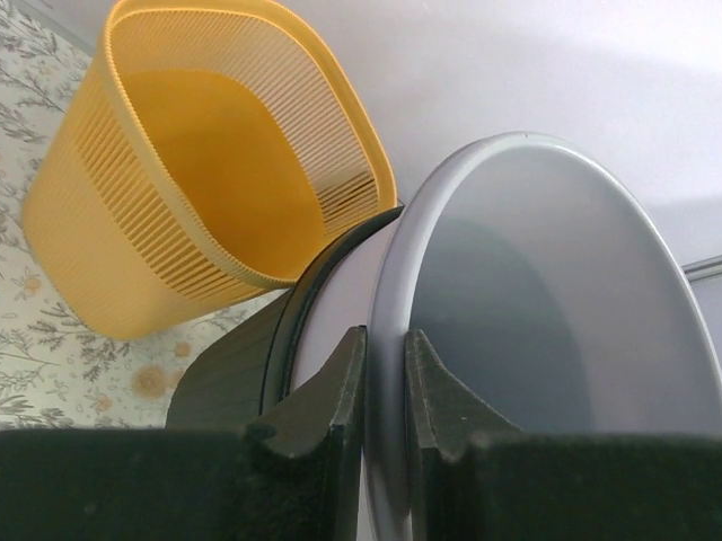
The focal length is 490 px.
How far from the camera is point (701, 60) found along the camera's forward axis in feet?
1.907

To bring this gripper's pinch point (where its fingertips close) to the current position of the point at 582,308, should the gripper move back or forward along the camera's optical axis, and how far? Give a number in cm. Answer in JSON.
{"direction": "forward", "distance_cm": 14.6}

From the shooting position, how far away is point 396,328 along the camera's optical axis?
0.134 m

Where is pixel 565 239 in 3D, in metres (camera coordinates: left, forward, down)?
(-0.122, 0.279, -0.018)

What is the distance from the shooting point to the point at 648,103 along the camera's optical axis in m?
0.638

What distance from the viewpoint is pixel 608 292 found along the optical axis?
0.285 metres

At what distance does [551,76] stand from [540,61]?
0.089ft

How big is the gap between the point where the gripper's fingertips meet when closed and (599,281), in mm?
195

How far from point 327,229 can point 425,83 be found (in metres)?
0.260

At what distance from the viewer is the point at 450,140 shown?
2.378 feet

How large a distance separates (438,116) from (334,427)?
67.2 centimetres

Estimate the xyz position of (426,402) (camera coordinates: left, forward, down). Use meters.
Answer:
(-0.012, 0.088, 0.024)

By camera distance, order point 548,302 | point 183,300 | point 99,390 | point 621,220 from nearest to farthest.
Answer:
point 621,220
point 548,302
point 183,300
point 99,390

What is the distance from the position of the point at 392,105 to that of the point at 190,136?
28.0 centimetres

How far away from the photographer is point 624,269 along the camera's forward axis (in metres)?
0.277

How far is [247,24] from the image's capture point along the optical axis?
45.8cm

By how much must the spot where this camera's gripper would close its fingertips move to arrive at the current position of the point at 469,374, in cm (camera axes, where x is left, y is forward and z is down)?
(-6.1, 15.4, 4.6)

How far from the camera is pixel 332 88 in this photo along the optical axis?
0.501m

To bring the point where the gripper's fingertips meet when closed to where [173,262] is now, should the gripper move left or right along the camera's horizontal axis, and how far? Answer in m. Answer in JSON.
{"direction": "left", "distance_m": 0.157}

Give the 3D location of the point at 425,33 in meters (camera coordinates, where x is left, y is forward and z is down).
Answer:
(-0.080, 0.588, -0.290)

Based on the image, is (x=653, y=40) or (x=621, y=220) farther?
(x=653, y=40)

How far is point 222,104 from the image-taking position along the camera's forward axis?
21.15 inches

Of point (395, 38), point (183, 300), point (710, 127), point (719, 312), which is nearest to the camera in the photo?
point (183, 300)

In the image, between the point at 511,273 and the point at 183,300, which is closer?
the point at 511,273

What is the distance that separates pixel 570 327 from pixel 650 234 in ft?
0.240

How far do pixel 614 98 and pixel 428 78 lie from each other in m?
0.257

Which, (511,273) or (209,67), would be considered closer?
(511,273)
